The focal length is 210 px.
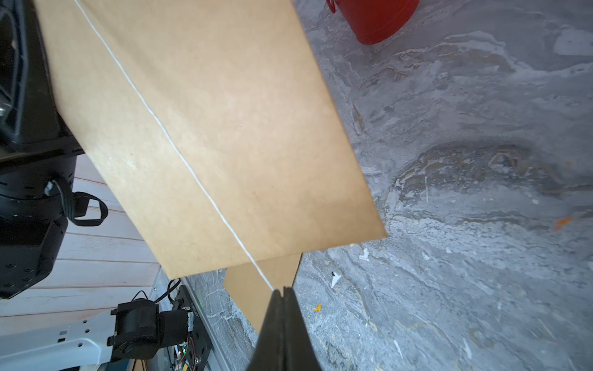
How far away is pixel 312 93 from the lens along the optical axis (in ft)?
0.251

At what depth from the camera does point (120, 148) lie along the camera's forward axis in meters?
0.134

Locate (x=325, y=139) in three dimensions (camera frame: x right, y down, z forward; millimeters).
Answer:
(16, -16, 80)

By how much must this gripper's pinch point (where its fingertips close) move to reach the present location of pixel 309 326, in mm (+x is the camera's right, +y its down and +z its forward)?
(32, 125, 176)

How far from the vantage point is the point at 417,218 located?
216 mm

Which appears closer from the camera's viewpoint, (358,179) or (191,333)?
(358,179)

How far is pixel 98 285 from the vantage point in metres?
0.605

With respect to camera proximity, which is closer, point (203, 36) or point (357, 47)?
point (203, 36)

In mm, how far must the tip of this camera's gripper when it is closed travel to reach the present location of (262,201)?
45

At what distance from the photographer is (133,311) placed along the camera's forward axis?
0.375 metres

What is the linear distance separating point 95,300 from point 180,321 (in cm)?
38.9

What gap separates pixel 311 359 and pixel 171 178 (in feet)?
0.368

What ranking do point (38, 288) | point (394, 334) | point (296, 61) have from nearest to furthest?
1. point (296, 61)
2. point (394, 334)
3. point (38, 288)

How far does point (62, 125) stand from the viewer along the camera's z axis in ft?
0.507

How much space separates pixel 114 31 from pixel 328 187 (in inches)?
4.99

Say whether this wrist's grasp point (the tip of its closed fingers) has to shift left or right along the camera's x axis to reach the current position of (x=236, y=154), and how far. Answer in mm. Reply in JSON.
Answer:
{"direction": "left", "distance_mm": 24}

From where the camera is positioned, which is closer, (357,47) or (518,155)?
(518,155)

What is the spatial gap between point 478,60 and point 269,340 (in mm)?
301

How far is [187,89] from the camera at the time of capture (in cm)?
9.8

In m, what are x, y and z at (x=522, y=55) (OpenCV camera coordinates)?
(0.219, -0.109, 0.190)

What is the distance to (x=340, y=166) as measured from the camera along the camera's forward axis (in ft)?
0.268

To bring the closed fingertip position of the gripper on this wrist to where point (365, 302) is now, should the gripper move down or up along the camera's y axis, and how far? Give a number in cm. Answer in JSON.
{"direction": "down", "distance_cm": 7.4}

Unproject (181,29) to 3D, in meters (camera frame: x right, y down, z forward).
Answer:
(-0.044, -0.062, 0.089)

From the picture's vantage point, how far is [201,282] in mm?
496

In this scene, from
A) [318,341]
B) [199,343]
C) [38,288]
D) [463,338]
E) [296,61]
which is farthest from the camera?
[38,288]

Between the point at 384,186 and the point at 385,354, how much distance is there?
162 mm

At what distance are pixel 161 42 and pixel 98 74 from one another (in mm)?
54
